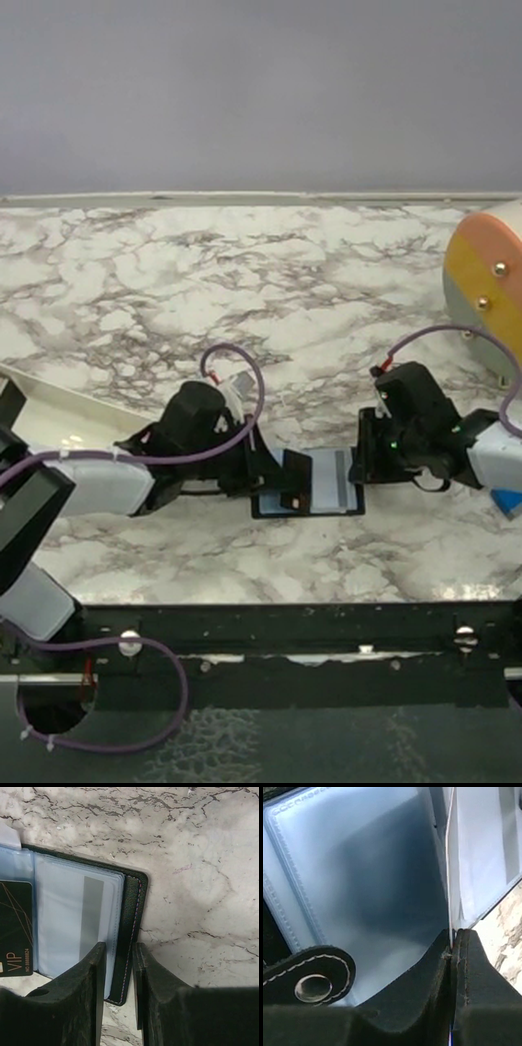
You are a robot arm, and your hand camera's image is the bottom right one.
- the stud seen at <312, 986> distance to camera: 0.123 meters
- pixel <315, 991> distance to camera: 0.123 meters
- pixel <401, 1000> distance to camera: 0.084 meters
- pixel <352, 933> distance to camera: 0.142 meters
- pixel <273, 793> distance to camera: 0.115 meters
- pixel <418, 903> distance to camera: 0.159 meters
